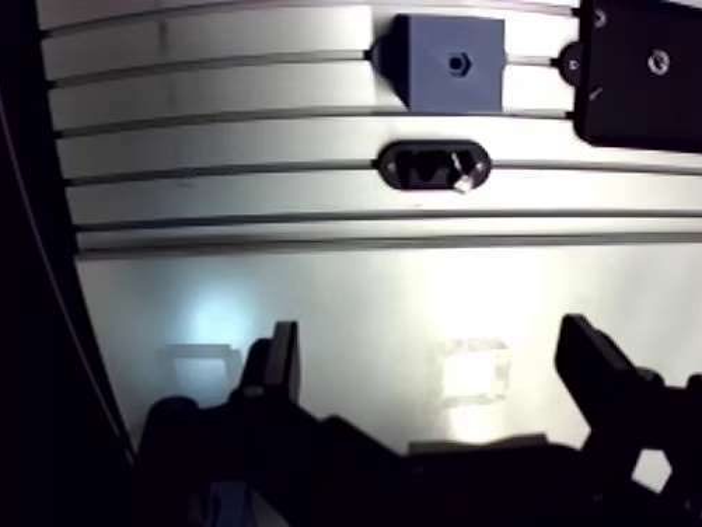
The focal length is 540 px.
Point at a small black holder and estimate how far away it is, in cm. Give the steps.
Position in the image: (418, 166)
Edges: (373, 166), (491, 166)
Apparent span = 491 − 373 = 118 px
True span ≈ 10.9 cm
Depth = focal length × true span / apparent span = 540 × 10.9 / 118 = 49.9 cm
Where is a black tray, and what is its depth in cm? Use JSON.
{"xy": [684, 104], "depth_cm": 44.8}
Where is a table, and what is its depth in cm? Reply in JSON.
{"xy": [237, 139], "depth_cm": 47.1}
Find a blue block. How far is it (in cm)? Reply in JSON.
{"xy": [425, 86], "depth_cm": 38.4}
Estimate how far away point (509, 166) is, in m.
0.489
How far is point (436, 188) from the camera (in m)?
0.479
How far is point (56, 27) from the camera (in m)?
0.413
